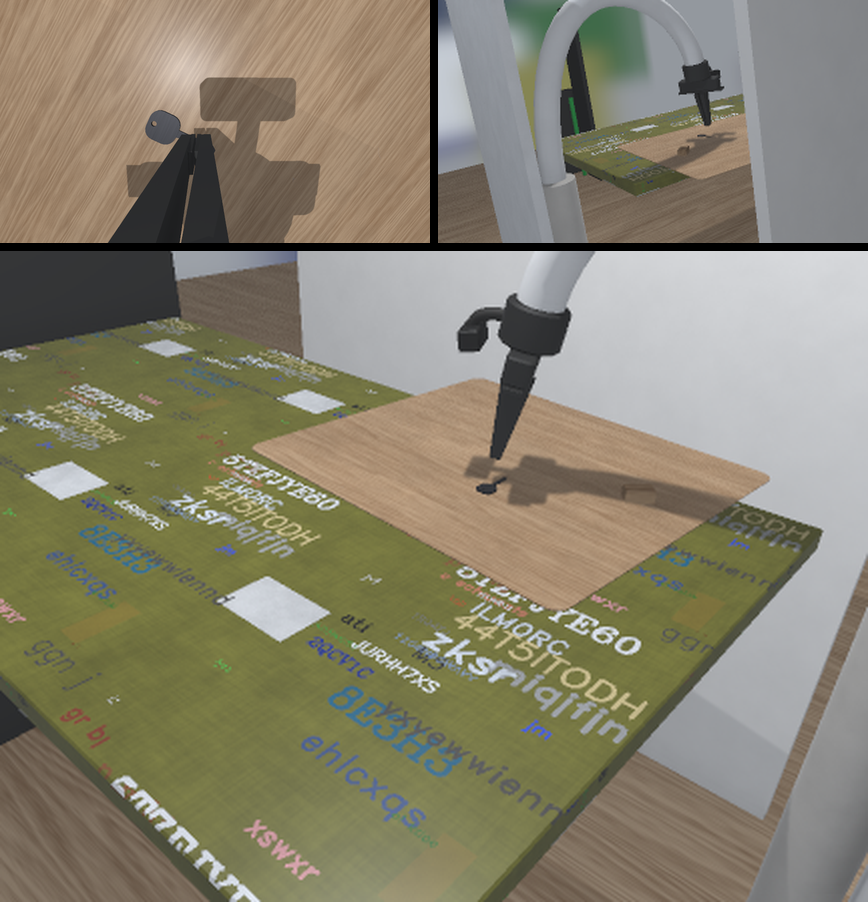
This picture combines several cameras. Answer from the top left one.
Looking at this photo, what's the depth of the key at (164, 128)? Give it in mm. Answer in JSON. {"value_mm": 155}
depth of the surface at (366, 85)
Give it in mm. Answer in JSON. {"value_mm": 155}
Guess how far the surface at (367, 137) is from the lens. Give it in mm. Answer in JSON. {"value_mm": 161}
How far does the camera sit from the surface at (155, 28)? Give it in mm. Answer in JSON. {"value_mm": 146}
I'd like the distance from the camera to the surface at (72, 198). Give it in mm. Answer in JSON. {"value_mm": 166}
